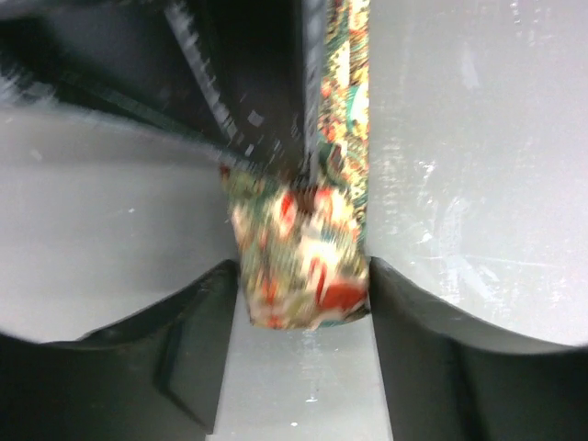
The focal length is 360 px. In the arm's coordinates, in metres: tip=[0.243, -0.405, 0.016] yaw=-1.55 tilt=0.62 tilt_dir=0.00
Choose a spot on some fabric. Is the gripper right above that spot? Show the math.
Fabric: pixel (299, 238)
Going straight down, the gripper lands at: (301, 267)
Gap right in the image ≈ -0.001 m
Gap up in the image ≈ 0.021 m
Image right, in the arm's axes = (cos(yaw), sin(yaw)) = (cos(-1.55), sin(-1.55)) = (0.021, -1.000)
Image up, in the arm's axes = (-sin(yaw), cos(yaw)) = (1.000, 0.021)
Move = gap right × image right + gap up × image up = -0.001 × (0.021, -1.000) + 0.021 × (1.000, 0.021) = (0.021, 0.001) m
Target = tip + move = (0.243, -0.405) + (0.021, 0.001) = (0.264, -0.404) m
Length of the move = √(0.021² + 0.001²) = 0.021 m
Lined up (within 0.02 m)? 0.021 ≥ 0.02, so no
